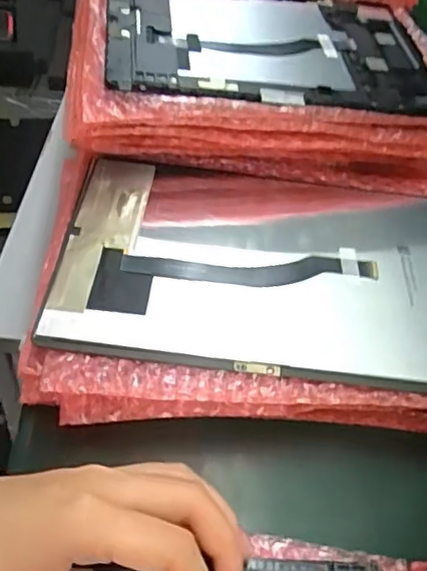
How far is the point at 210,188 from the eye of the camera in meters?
0.42

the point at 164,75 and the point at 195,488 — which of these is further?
the point at 164,75

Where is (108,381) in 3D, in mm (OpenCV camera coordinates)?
(-52, 47, 292)

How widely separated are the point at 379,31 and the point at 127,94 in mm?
241

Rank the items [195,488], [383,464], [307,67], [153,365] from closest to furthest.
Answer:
1. [195,488]
2. [153,365]
3. [383,464]
4. [307,67]

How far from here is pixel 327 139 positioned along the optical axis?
0.39 meters

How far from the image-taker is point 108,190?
0.38m

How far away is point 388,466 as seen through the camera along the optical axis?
1.126 ft

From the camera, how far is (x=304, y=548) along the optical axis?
28.6 cm

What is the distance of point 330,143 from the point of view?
1.275 ft

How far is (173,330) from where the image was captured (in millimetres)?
315

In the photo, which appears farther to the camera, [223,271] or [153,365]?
[223,271]

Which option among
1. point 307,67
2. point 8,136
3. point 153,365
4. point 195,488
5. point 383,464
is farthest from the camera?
point 8,136

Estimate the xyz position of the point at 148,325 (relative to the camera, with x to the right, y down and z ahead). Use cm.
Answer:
(-3.5, 2.1, 31.6)

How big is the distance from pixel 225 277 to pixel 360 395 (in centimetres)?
10.1

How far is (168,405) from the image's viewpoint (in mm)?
301

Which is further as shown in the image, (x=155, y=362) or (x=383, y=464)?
(x=383, y=464)

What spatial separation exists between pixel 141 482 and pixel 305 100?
264 millimetres

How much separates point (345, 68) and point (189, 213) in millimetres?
158

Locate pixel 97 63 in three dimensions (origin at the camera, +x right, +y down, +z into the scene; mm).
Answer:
(-77, -148, 372)

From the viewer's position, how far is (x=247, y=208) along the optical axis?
16.80 inches

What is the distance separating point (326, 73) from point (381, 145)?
0.219 feet

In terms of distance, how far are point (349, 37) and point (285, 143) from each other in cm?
13.6
